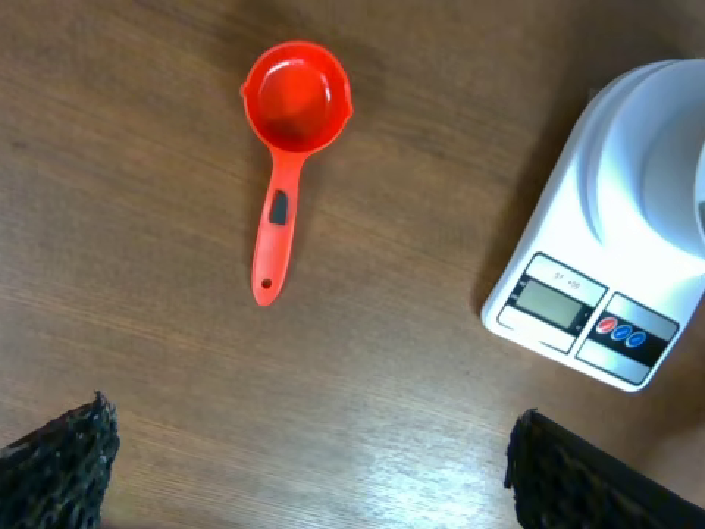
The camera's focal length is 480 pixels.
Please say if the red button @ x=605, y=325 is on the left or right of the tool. Right
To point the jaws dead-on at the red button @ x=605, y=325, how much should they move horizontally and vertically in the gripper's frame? Right by 0.205 m, down by 0.117 m
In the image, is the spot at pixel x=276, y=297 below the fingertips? No
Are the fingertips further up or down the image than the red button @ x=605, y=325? Down
